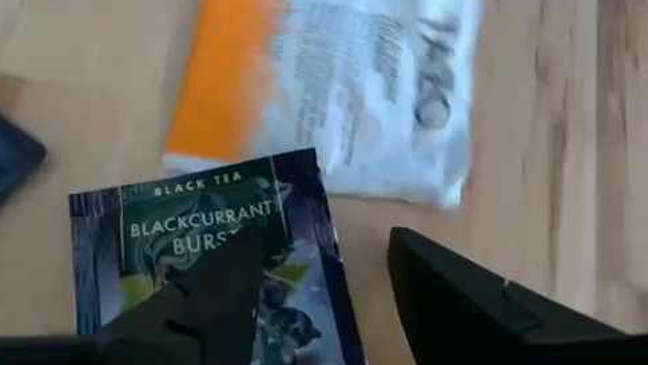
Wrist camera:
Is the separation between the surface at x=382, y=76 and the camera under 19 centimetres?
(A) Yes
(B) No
A
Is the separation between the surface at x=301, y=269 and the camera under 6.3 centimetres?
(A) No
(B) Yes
A
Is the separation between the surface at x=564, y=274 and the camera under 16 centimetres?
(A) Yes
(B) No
A
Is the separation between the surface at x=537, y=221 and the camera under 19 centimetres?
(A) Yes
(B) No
A
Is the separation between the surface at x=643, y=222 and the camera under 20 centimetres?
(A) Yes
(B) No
A
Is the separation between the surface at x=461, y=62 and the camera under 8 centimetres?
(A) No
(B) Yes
A
